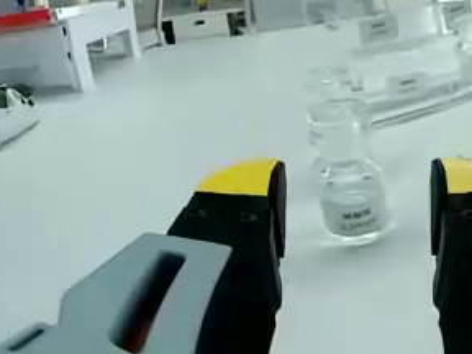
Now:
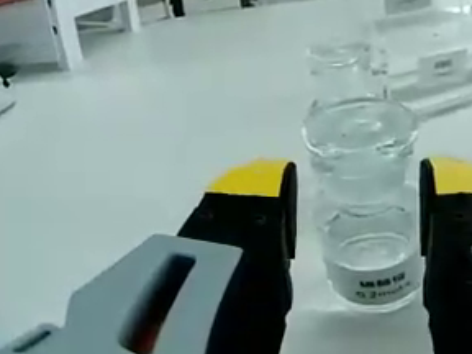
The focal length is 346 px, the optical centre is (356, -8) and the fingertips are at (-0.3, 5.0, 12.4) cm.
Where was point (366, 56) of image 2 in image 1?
[344, 77]
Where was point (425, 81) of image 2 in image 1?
[392, 96]
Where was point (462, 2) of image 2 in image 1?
[427, 31]
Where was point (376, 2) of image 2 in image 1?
[352, 34]
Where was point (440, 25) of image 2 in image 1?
[405, 52]
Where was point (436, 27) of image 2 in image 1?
[402, 53]
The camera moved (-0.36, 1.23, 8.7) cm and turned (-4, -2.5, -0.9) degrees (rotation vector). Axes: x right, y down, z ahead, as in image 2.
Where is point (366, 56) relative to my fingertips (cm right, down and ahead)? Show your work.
In image 1: (344, 77)
Lens distortion: small
With the camera's turn undone = (344, 77) rotated by (4, 2.5, 0.9) degrees = (358, 52)
Shift in x = 358 − 366 = -8 px, too small to triangulate
Depth by eye ≈ 19.6 cm
Right of the camera = (x − centre x) × depth / focal length = (366 − 356) × 19.6 / 346 = 0.6 cm
Down from the camera = (y − centre y) × depth / focal length = (56 − (-8)) × 19.6 / 346 = 3.6 cm
Offset = (right, down, depth) − fingertips = (0.6, 3.6, 19.6) − (-0.3, 5.0, 12.4) = (0.9, -1.4, 7.2) cm
Would closing now pinch that exact spot? no
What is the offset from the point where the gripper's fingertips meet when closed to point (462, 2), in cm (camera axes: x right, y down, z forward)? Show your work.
In image 1: (427, 31)
Lens distortion: too large to triangulate
Depth by eye ≈ 34.5 cm
Right of the camera ≈ 11.0 cm
Down from the camera ≈ 1.0 cm
Offset = (right, down, depth) − fingertips = (11.0, 1.0, 34.5) − (-0.3, 5.0, 12.4) = (11.3, -4.0, 22.1) cm
Would closing now pinch that exact spot? no
